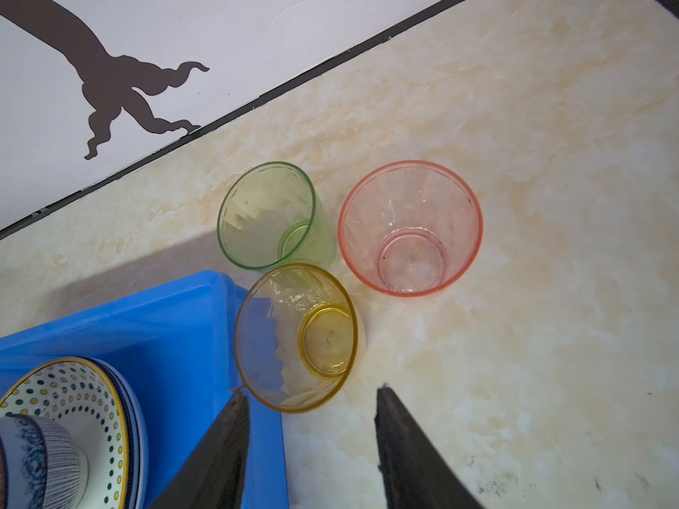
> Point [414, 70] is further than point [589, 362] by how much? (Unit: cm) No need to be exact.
11 cm
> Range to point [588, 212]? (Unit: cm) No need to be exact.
24 cm
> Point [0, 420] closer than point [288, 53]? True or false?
true
